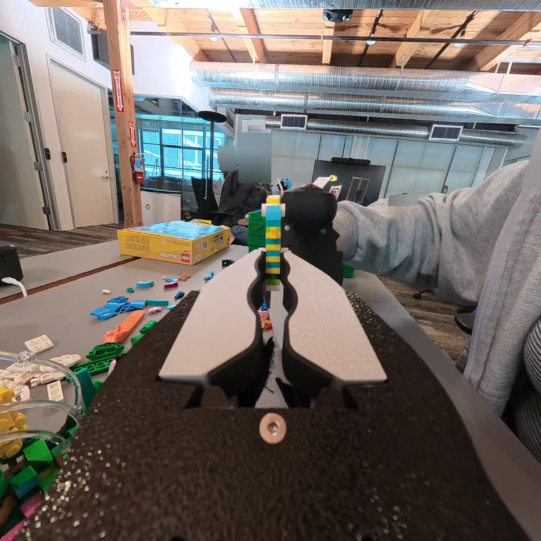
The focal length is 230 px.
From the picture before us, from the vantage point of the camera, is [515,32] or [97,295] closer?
[97,295]

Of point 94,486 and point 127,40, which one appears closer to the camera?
point 94,486

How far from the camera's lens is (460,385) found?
0.245m

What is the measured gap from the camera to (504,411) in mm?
242

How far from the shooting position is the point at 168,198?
14.030ft

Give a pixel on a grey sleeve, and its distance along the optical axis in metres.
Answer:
(424,234), 0.347 metres

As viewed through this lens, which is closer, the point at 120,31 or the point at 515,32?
the point at 120,31

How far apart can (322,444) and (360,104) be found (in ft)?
19.189

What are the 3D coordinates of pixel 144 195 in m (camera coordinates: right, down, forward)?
(-2.372, -1.404, 4.261)

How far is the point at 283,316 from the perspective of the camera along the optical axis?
25.2 centimetres

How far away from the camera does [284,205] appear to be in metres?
0.174

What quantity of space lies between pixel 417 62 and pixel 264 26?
9.190ft

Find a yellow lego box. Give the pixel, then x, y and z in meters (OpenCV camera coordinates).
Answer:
(172, 241), at (-0.224, -0.066, 0.521)

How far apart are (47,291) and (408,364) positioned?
468 millimetres

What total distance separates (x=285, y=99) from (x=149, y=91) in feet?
8.560

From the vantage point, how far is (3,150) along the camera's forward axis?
3288mm

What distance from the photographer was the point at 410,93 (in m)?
3.903

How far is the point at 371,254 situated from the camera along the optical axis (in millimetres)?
356

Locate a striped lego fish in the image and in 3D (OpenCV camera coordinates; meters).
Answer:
[272,234], at (0.001, -0.019, 0.123)

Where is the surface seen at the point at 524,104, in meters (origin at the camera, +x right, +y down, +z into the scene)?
(4.494, -2.937, 4.021)
